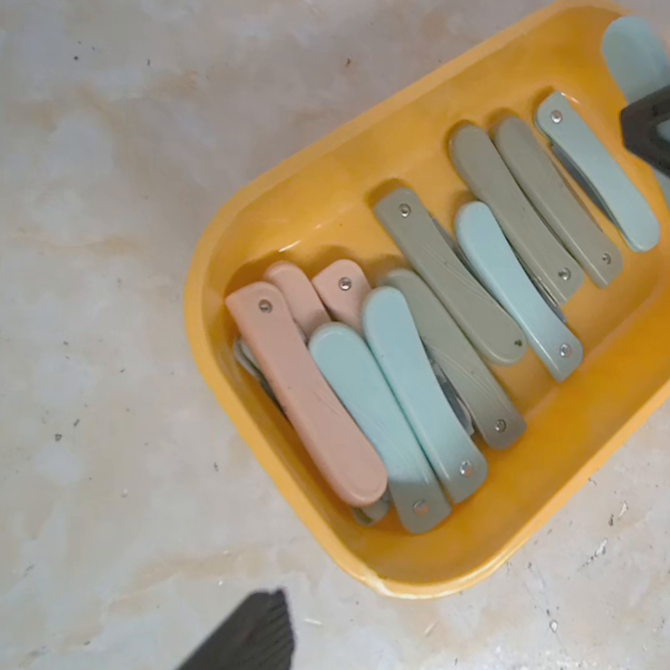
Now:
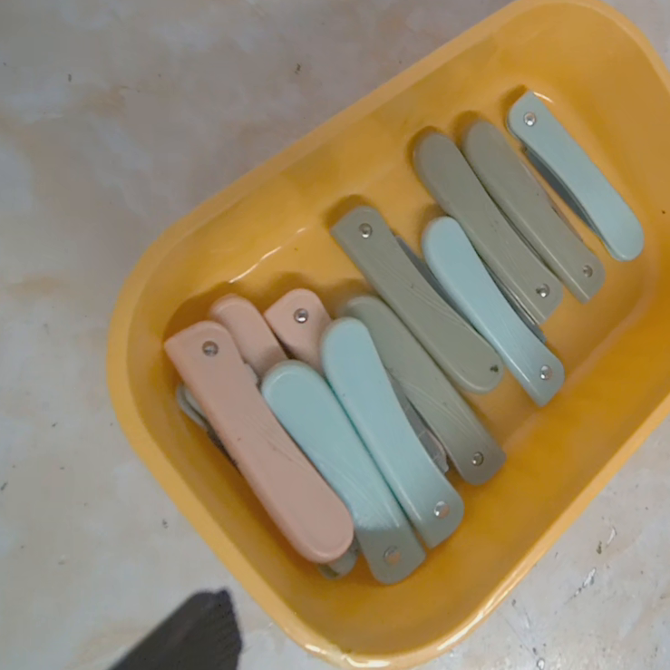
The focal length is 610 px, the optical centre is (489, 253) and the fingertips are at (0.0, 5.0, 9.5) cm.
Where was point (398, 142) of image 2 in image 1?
[436, 132]
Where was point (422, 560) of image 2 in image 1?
[447, 514]
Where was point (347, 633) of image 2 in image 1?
[378, 564]
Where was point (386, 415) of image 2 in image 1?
[419, 379]
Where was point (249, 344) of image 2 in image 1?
[298, 306]
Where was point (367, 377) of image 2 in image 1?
[403, 343]
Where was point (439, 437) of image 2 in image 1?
[466, 402]
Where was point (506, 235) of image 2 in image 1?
[532, 221]
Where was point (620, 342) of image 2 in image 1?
[635, 326]
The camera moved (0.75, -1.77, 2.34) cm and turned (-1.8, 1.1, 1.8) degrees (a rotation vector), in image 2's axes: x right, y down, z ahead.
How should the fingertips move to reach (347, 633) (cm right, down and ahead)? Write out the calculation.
Match in image 1: (378, 564)
Lens distortion: small
With the camera's turn undone = (378, 564) rotated by (1.8, -1.1, -1.8) degrees = (377, 545)
Disparity in y = 545 - 633 = -88 px
Pixels from centre = 545 - 253 = 292 px
Depth = (focal length * move down - pixels from centre * move ahead) / disparity = (610 * (-1.77) - 292 * 2.34) / (-88) = (-1079.7 - 683.28) / (-88) = -1762.98 / (-88) = 20.0 cm
Right of the camera ~ -4.7 cm
Down from the camera ~ 11.6 cm
Offset = (right, down, depth) - fingertips = (-4.7, 11.6, 20.0) - (0.0, 5.0, 9.5) = (-4.7, 6.6, 10.5) cm
Between the fingers? no
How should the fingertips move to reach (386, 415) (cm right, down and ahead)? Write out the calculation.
Match in image 1: (419, 379)
Lens distortion: small
With the camera's turn undone = (419, 379) rotated by (1.8, -1.1, -1.8) degrees = (411, 362)
Disparity in y = 362 - 415 = -53 px
Pixels from centre = 362 - 253 = 109 px
Depth = (focal length * move down - pixels from centre * move ahead) / disparity = (610 * (-1.77) - 109 * 2.34) / (-53) = (-1079.7 - 255.06) / (-53) = -1334.76 / (-53) = 25.2 cm
Right of the camera ~ -4.3 cm
Down from the camera ~ 6.3 cm
Offset = (right, down, depth) - fingertips = (-4.3, 6.3, 25.2) - (0.0, 5.0, 9.5) = (-4.3, 1.3, 15.7) cm
Between the fingers? no
